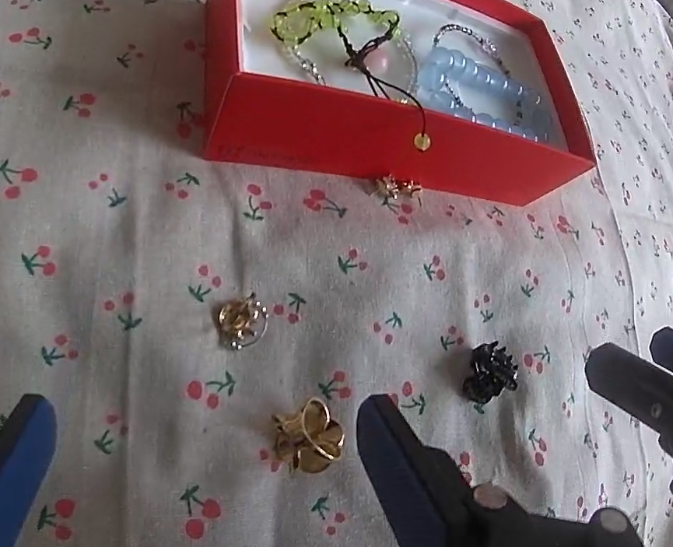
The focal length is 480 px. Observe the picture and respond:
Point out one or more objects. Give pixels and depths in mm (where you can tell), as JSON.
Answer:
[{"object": "black faceted cluster ring", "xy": [490, 371]}, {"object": "gold flower ring", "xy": [307, 436]}, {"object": "red box", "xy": [379, 139], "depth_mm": 177}, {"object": "green beaded bracelet", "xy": [332, 15]}]

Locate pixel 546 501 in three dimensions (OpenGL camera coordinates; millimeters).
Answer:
(105, -102, -192)

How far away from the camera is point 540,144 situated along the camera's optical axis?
186mm

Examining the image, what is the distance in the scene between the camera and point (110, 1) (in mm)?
172

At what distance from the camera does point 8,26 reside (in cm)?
14.7

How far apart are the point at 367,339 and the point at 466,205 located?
0.092 meters

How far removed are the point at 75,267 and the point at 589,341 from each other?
0.253m

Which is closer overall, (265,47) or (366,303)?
(265,47)

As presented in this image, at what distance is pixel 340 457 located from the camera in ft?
0.537

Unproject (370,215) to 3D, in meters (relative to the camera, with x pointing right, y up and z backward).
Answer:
(0.015, 0.024, -0.200)

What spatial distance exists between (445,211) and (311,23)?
0.103 m

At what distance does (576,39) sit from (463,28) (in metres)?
0.250

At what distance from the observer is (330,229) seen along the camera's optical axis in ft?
0.621

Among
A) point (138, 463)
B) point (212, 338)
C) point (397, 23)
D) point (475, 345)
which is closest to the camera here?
point (138, 463)

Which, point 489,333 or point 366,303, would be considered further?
point 489,333

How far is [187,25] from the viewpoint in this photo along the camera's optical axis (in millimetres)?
190

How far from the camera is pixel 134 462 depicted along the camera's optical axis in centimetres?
13.0

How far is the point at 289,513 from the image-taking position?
149 millimetres
